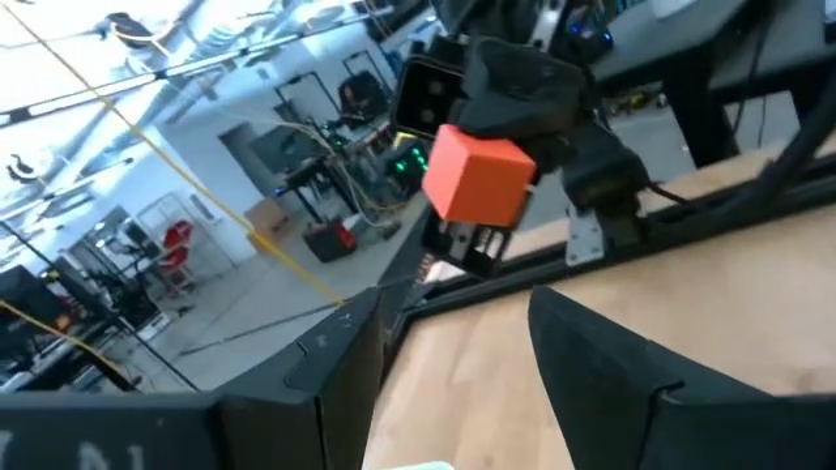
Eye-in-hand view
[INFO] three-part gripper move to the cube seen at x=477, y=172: 1.0 cm to the right / 2.5 cm up / 5.7 cm forward
